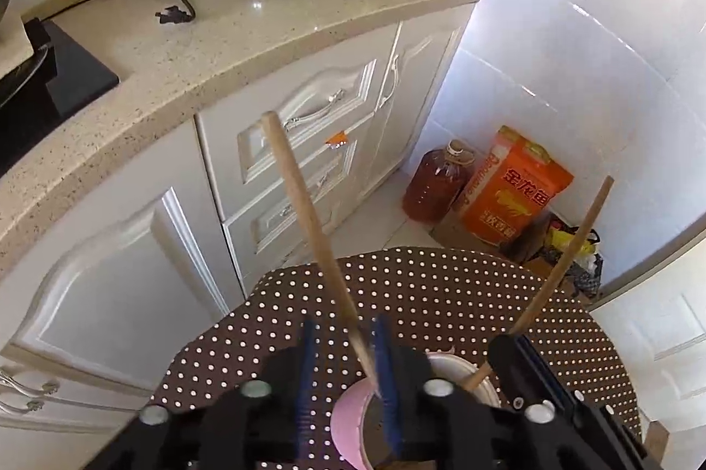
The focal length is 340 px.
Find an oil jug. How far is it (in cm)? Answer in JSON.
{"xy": [440, 186], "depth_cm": 101.4}
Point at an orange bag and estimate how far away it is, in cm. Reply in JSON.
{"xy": [520, 191], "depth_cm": 90.2}
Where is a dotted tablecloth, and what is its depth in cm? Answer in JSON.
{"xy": [448, 289], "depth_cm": 29.5}
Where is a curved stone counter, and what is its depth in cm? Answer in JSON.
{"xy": [241, 38], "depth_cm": 30.9}
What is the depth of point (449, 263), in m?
0.308
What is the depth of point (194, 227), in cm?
41.9
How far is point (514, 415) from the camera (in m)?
0.070
